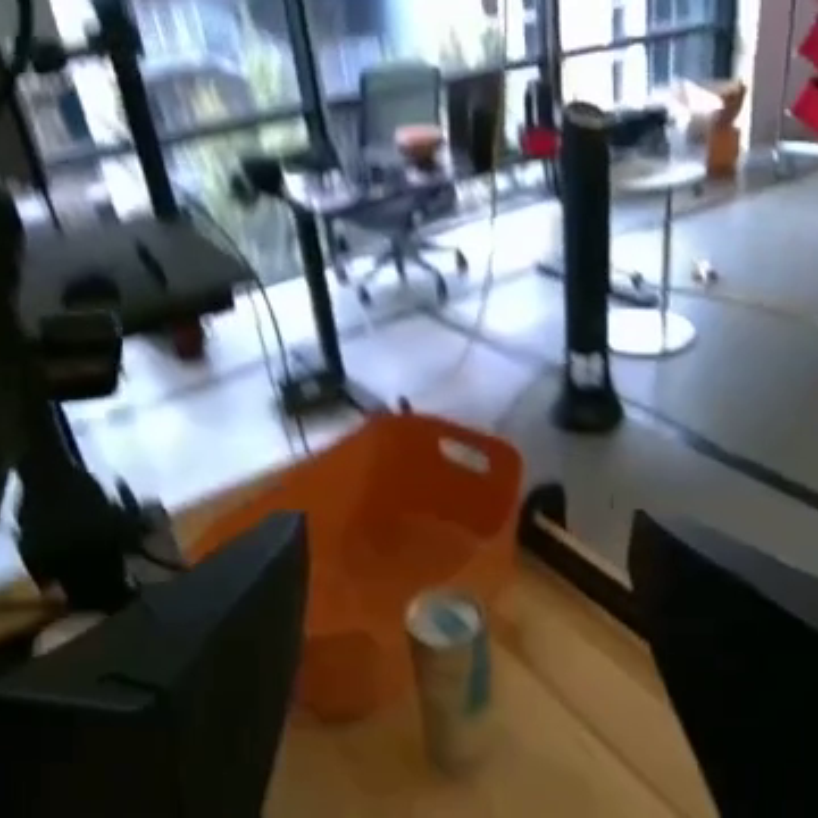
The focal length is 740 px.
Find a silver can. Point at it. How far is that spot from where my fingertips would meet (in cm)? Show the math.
Where the fingertips would meet: pixel (480, 537), depth ≈ 10.9 cm
Silver can: pixel (444, 648), depth ≈ 46.3 cm
Forward = object depth - fingertip depth = 46.3 - 10.9 = 35.4 cm
Right of the fingertips ≈ 1.2 cm
Down from the fingertips ≈ 13.1 cm
Total distance = √(forward² + right² + down²) = √(35.4² + 1.2² + 13.1²) = 37.8 cm
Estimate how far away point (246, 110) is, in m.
3.42
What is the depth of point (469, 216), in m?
4.04
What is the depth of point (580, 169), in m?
2.13
